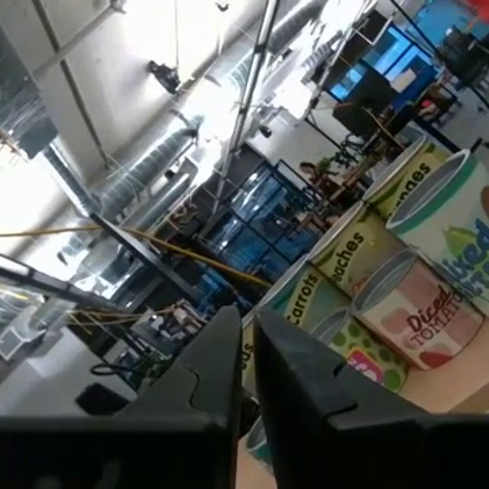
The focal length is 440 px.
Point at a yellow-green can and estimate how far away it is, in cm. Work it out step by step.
Location: (421, 158)
Opposite edges: (372, 207), (435, 144)
Span in the image = sqrt((435 - 372)**2 + (207 - 144)**2) = 89 px
Actual span ~ 6.4 cm
Depth = focal length * actual span / span in the image = 440 * 6.4 / 89 = 31.6 cm
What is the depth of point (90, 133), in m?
3.833
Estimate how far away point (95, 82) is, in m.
3.404
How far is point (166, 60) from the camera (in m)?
3.879
